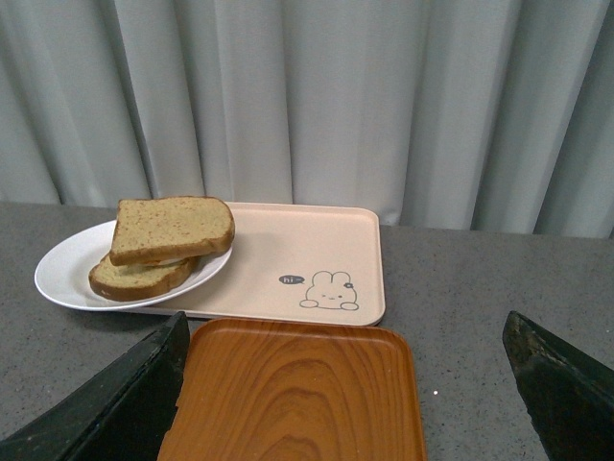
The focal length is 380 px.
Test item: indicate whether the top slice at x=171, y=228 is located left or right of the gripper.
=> Left
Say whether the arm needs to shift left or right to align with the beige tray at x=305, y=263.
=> Left
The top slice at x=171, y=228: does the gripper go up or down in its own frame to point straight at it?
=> Down
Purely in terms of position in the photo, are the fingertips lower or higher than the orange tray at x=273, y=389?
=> Higher
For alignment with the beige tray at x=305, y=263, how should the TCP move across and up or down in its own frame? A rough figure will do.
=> 0.01 m to the left, 0.23 m down
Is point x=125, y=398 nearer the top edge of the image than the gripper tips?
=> No
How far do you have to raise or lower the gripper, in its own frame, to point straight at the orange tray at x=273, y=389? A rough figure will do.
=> 0.23 m down
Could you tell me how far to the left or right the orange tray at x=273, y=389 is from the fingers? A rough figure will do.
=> 0.04 m to the left
